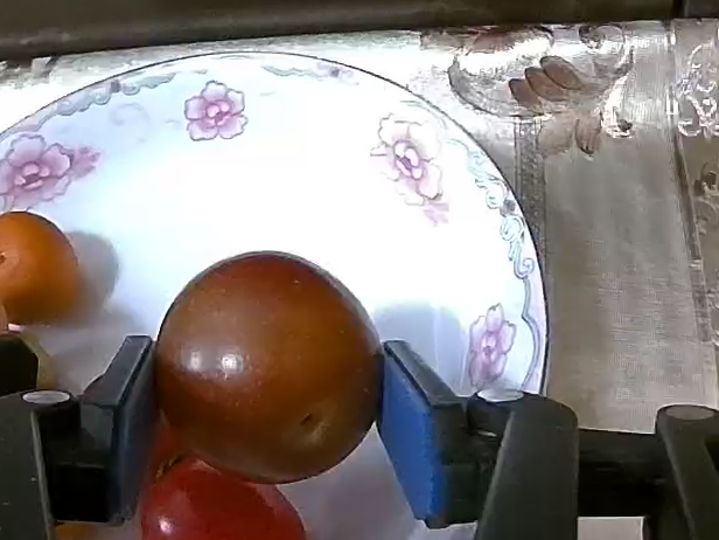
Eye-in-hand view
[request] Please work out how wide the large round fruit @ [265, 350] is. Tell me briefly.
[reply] About 3.5 centimeters.
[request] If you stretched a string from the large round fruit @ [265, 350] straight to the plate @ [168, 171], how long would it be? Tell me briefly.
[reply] Around 13.5 centimeters, point to point.
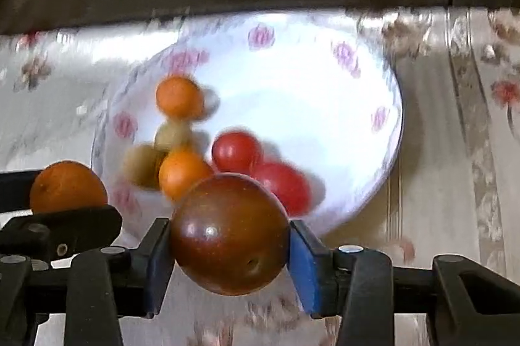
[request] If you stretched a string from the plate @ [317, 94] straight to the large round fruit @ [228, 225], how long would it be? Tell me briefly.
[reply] Around 17.6 centimeters, point to point.
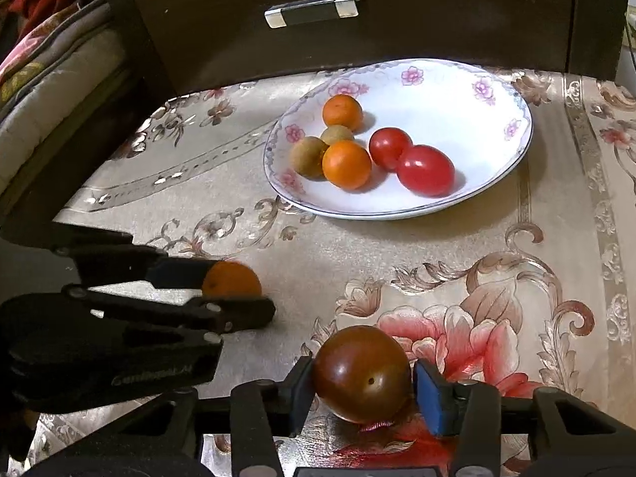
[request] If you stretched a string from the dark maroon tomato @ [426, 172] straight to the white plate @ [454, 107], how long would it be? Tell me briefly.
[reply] Around 10.0 centimeters, point to point.
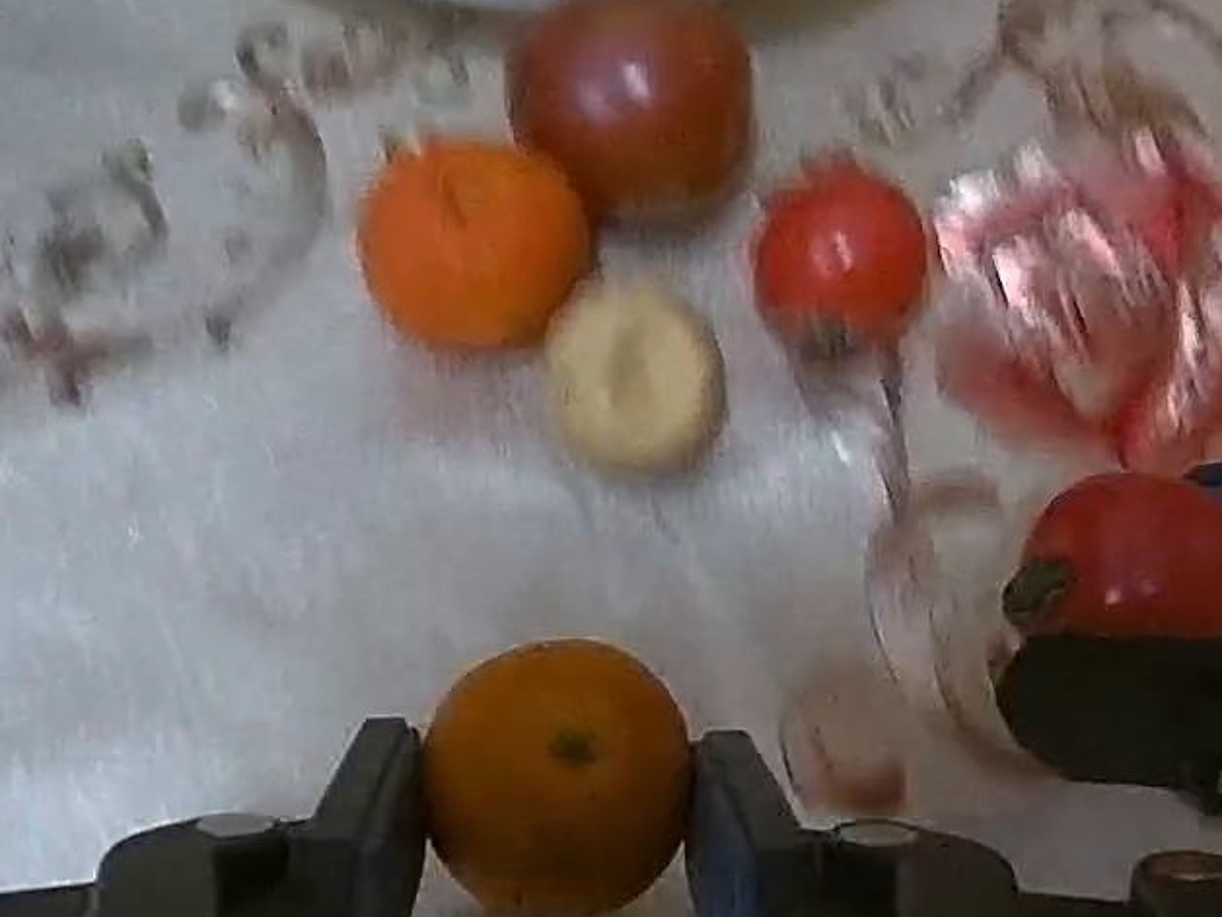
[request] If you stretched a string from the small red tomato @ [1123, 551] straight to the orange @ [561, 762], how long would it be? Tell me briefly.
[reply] Around 7.1 centimeters, point to point.
